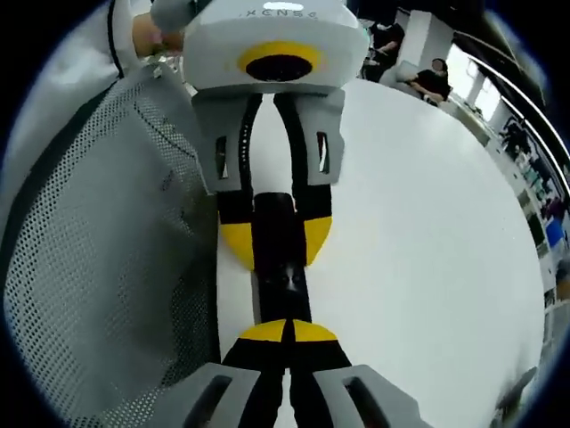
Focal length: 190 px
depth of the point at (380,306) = 0.15 m.
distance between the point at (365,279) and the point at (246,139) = 0.15 m.
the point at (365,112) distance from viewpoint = 0.33 m.
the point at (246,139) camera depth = 0.11 m.
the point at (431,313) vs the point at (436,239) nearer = The point at (431,313).
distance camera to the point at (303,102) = 0.09 m.
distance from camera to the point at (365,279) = 0.16 m.
